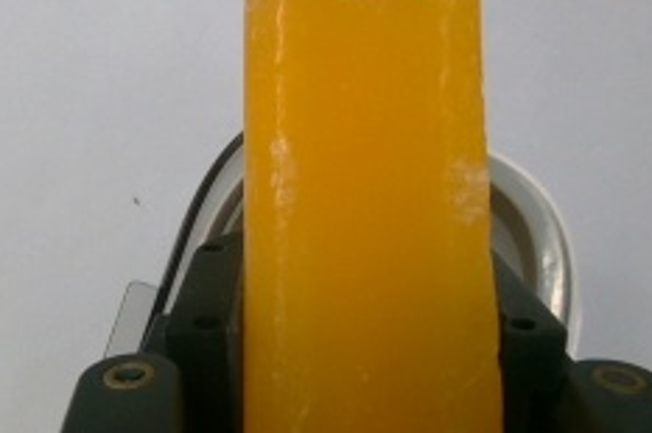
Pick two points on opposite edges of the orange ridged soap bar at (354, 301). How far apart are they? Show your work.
Real size: about 3.3 cm
Edges: (244, 301), (493, 301)
Size in pixels = 493 - 244 = 249 px
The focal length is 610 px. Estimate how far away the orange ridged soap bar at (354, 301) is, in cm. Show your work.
Distance from the camera = focal length * real size / size in pixels = 610 * 3.3 / 249 = 8.1 cm
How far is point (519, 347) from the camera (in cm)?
8.0
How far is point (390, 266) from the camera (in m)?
0.08
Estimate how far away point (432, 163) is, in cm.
8.1
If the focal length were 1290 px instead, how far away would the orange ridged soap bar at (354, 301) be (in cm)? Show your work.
Distance from the camera = focal length * real size / size in pixels = 1290 * 3.3 / 249 = 17.1 cm
